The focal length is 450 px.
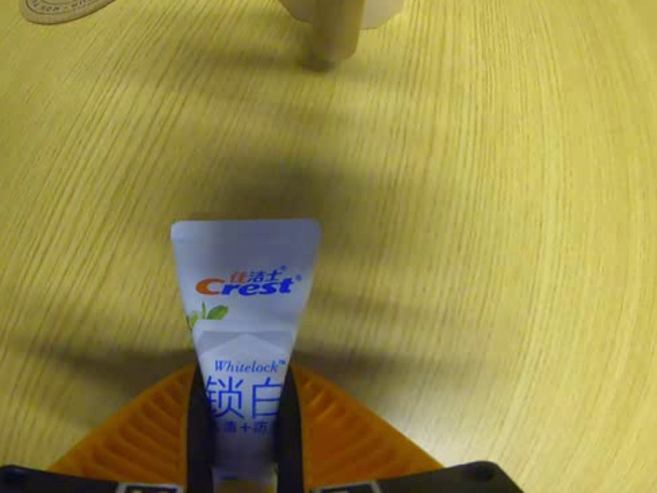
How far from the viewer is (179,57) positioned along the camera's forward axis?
0.197m

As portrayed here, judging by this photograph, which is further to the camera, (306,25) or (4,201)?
(306,25)

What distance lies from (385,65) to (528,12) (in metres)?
0.125

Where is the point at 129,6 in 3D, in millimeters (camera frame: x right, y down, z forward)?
(-117, -165, 206)

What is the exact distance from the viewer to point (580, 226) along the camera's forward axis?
0.618 feet

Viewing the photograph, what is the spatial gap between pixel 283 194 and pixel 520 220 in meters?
0.109

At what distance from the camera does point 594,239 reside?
0.615ft

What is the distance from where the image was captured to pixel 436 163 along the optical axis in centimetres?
19.1

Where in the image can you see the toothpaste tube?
(244, 317)

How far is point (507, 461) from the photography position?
16.0 cm

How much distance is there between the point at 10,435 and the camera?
0.141m

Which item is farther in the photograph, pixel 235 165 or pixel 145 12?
pixel 145 12

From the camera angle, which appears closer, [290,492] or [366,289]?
[290,492]

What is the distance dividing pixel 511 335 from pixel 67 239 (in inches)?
7.85

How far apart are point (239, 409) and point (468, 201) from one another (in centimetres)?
13.3

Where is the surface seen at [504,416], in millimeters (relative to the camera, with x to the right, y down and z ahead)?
(79, 85, 165)

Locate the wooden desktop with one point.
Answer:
[562,222]

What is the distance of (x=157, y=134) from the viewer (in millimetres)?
185

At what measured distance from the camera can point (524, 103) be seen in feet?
0.668
